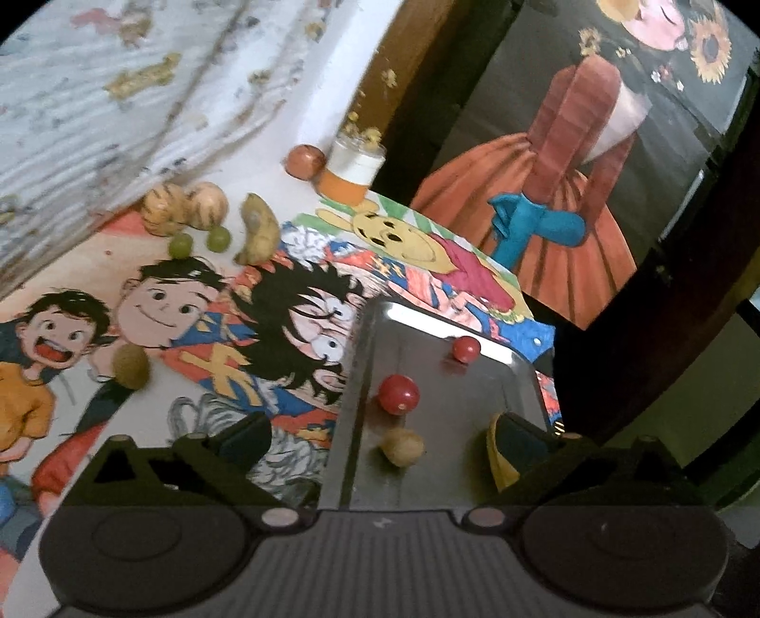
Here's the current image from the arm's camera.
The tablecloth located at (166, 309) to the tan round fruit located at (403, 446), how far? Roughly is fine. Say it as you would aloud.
One hundred ninety-eight millimetres.

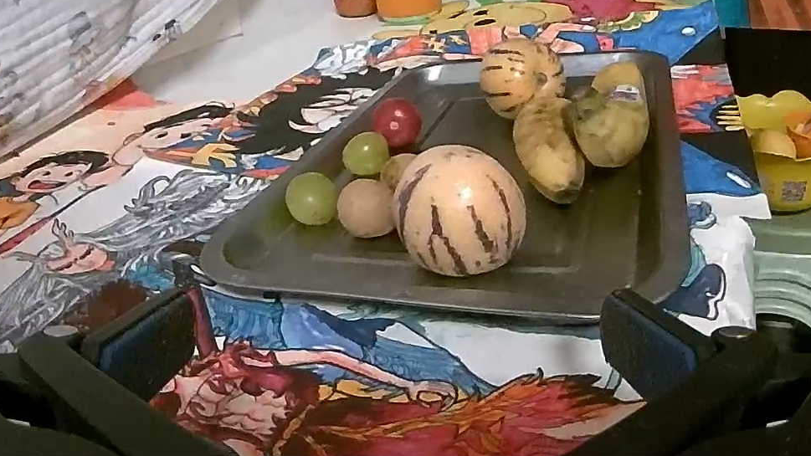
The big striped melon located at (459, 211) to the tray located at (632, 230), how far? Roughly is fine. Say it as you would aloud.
Eighty millimetres.

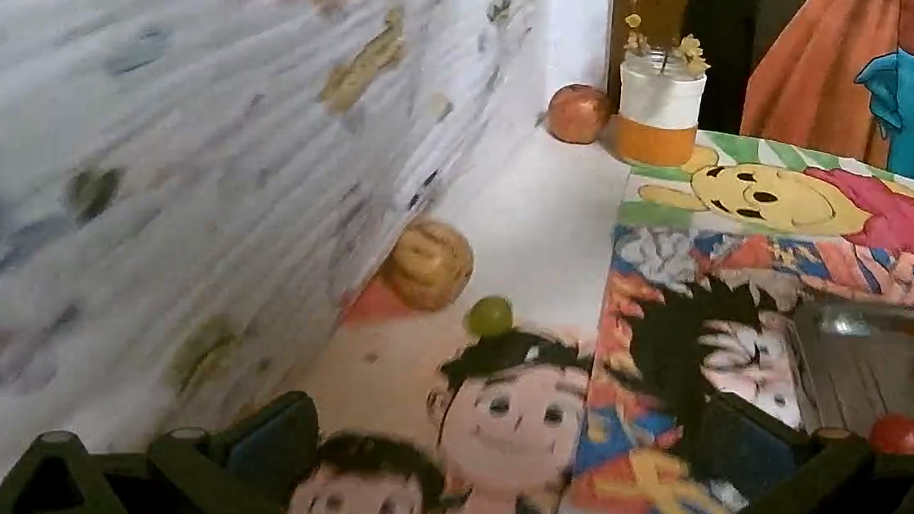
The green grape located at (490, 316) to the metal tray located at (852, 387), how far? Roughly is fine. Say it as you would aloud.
Two hundred twelve millimetres.

